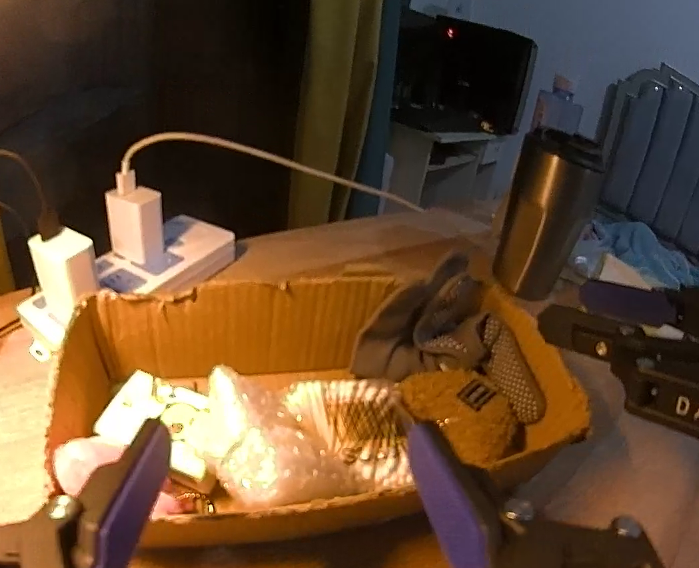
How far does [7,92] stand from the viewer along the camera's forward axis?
1.284 ft

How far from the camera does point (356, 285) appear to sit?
239 mm

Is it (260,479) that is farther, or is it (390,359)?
(390,359)

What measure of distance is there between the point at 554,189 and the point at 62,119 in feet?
2.281

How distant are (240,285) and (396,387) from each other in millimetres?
108

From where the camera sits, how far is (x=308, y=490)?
0.135 metres

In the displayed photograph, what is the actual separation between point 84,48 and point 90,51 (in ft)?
0.042

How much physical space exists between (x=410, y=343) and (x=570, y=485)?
0.150m

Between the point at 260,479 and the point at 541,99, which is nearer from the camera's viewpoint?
the point at 260,479

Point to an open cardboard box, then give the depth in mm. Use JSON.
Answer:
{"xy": [222, 319], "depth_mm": 220}

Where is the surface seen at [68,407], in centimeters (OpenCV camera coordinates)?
(-12.4, 5.3, 14.4)

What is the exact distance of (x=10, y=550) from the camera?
4.5cm

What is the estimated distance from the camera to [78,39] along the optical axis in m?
0.470

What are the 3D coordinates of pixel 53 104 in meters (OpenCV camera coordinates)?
(-0.456, -0.308, 0.483)

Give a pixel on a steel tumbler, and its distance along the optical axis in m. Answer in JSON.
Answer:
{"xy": [543, 219], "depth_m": 0.349}

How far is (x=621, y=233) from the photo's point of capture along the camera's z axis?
1455mm

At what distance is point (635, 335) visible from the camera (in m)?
0.131

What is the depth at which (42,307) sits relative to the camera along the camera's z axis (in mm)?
226
